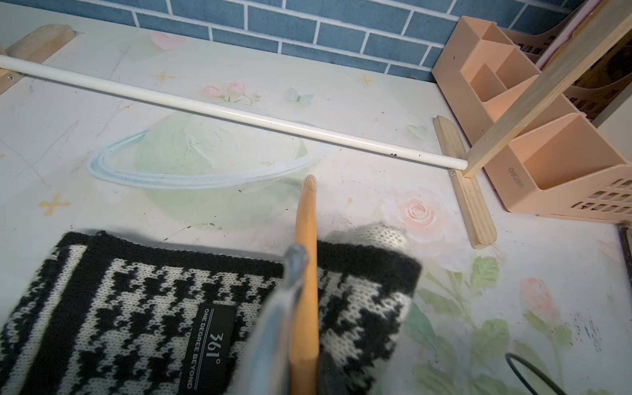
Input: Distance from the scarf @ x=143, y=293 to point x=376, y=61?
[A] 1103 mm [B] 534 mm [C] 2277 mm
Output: B
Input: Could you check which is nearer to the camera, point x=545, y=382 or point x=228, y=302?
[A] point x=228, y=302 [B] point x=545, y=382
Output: A
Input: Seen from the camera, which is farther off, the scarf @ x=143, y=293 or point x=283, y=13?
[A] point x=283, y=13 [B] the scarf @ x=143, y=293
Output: A
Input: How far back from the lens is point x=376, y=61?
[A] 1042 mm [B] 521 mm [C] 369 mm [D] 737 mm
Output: B
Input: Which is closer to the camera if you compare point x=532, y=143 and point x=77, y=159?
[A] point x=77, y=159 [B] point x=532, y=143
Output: A
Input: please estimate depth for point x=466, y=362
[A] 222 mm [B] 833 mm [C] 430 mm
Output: A
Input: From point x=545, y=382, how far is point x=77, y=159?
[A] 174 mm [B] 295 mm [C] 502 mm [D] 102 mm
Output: C
